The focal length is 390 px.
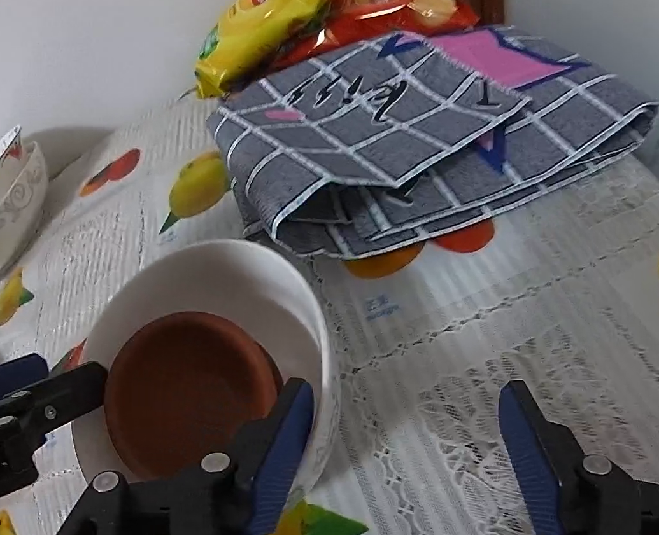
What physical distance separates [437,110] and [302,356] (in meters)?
0.175

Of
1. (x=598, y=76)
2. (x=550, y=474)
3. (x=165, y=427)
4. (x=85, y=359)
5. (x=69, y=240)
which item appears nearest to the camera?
(x=550, y=474)

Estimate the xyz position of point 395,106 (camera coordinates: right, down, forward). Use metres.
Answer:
(0.039, -0.105, 0.239)

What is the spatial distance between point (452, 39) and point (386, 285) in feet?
0.671

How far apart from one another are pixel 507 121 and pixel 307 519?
0.794 ft

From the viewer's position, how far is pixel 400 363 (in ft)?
0.562

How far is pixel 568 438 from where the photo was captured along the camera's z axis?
0.239 feet

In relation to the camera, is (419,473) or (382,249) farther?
(382,249)

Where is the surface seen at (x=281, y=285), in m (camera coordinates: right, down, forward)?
(-0.019, 0.007, 0.152)

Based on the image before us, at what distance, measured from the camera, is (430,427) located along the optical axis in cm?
15.0

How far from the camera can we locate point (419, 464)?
0.469ft

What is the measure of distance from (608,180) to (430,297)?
5.44 inches

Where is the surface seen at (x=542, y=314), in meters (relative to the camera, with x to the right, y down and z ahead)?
(0.097, 0.021, 0.161)

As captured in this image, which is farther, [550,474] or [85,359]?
[85,359]

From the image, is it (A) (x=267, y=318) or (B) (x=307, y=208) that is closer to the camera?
(A) (x=267, y=318)

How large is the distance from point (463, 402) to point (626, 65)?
1.229ft

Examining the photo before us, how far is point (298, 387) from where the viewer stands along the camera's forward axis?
10.8cm

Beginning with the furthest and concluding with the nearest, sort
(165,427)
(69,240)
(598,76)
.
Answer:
(69,240)
(598,76)
(165,427)

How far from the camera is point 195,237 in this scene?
261 millimetres

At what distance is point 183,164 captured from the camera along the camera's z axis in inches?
12.82

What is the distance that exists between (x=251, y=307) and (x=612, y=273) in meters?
0.174

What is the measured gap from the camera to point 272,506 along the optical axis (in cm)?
7.3

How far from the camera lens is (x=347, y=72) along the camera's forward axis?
0.831 ft
